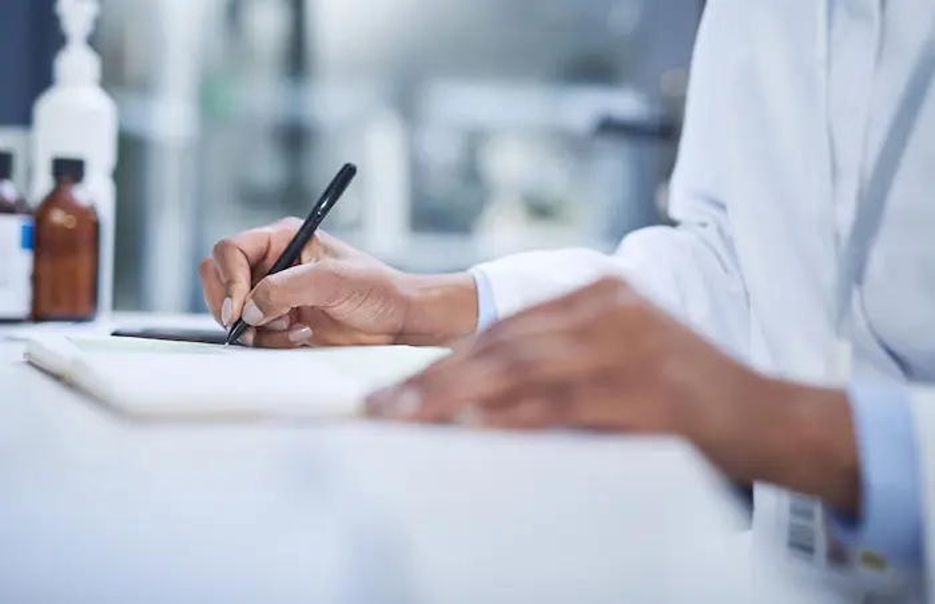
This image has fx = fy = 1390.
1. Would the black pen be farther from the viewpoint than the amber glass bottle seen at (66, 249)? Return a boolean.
false
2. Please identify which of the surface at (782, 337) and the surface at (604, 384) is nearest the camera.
the surface at (604, 384)
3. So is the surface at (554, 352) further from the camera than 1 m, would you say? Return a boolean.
false
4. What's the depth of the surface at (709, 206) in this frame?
~1.066 m
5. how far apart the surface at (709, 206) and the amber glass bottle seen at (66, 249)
~0.542 m
